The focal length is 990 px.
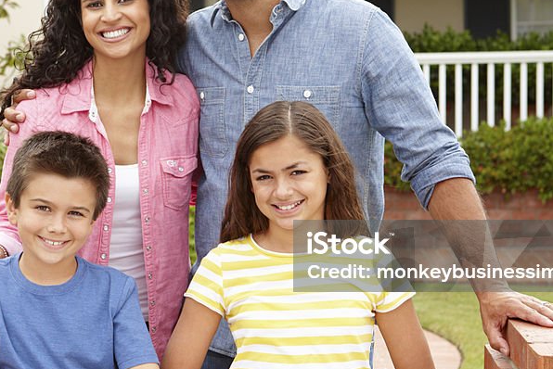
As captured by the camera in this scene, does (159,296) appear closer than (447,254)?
Yes

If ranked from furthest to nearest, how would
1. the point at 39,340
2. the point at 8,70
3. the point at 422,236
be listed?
the point at 8,70
the point at 422,236
the point at 39,340

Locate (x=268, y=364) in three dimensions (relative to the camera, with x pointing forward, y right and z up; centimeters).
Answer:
(212, -2, -38)

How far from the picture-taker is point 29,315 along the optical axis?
2.12 m

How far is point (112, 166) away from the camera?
2453 millimetres

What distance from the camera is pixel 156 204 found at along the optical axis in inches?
97.1

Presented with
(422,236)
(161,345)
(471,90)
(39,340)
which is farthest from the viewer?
(471,90)

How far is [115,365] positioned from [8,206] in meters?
0.44

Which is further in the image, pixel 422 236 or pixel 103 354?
pixel 422 236

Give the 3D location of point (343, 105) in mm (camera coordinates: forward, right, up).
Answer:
(2495, 167, 198)

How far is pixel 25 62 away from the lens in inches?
106

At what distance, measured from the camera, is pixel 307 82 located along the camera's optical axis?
2488 millimetres

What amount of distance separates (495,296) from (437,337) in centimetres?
441

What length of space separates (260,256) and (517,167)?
21.7 ft

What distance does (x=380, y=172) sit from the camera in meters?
2.61

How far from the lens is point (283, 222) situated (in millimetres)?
2189

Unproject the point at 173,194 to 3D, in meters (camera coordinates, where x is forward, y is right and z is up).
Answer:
(2.49, -0.26, -0.02)

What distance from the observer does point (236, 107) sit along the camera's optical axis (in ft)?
8.25

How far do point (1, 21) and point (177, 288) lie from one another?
5.78m

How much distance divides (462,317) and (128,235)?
15.9 ft

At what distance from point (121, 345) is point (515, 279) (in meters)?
0.99

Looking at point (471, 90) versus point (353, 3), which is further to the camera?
point (471, 90)

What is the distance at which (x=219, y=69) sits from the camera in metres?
2.58
